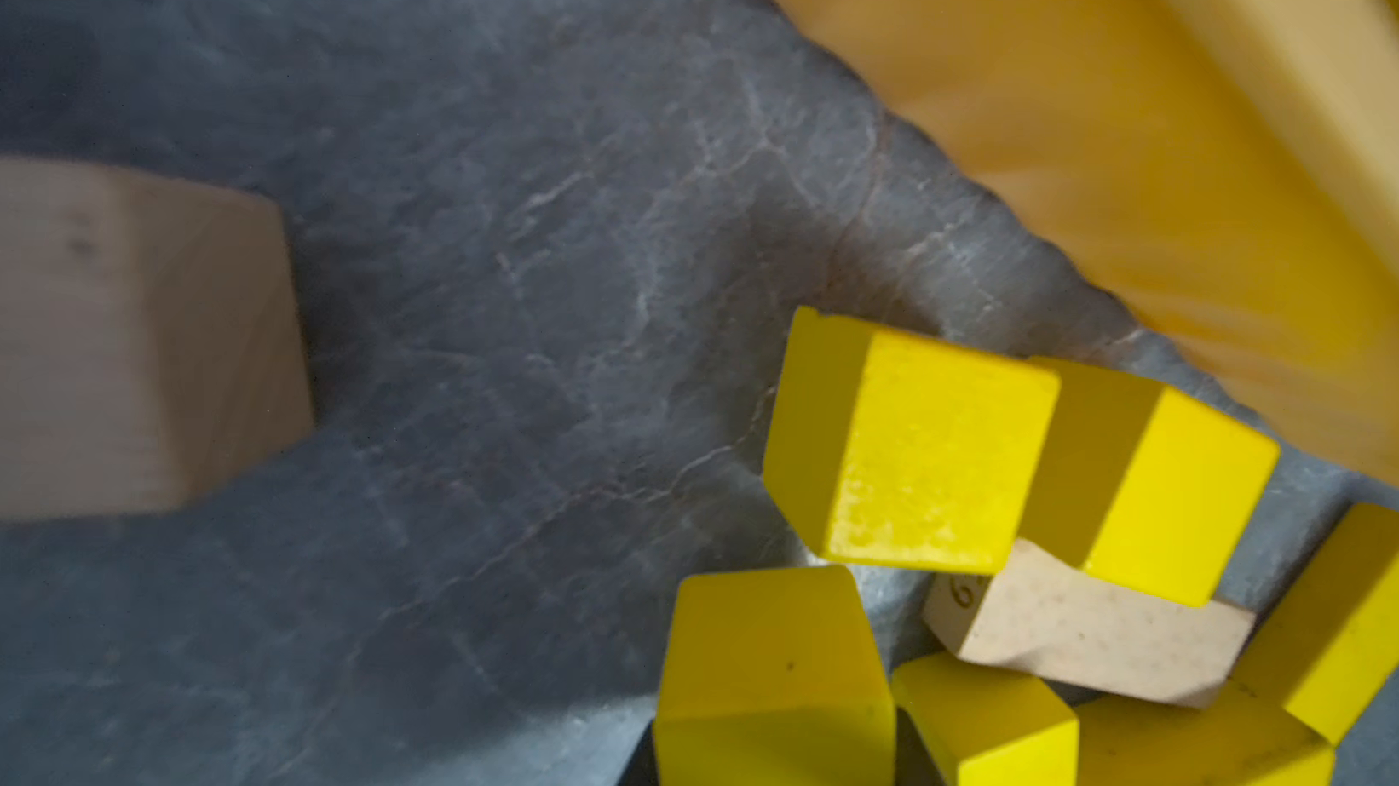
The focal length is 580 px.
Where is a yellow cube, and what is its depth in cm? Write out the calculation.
Pixel: (767, 671)
Edges: (654, 743), (894, 722)
Apparent span = sqrt((894 - 654)^2 + (743 - 722)^2) = 241 px
True span: about 3.0 cm
Distance from the camera = focal length * true span / apparent span = 580 * 3.0 / 241 = 7.2 cm
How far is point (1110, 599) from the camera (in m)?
0.115
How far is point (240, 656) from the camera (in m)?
0.086
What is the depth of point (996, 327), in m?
0.109
